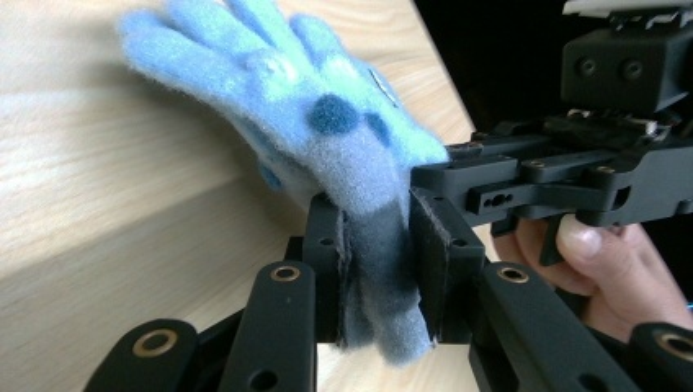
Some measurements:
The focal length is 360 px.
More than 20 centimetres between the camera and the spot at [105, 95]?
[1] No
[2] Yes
1
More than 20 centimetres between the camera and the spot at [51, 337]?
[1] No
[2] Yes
1
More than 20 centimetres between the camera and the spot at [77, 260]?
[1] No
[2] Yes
1
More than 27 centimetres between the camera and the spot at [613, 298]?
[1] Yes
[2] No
2
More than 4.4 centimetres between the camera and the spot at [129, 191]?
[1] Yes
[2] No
1
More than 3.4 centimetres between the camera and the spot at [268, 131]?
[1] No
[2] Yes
2
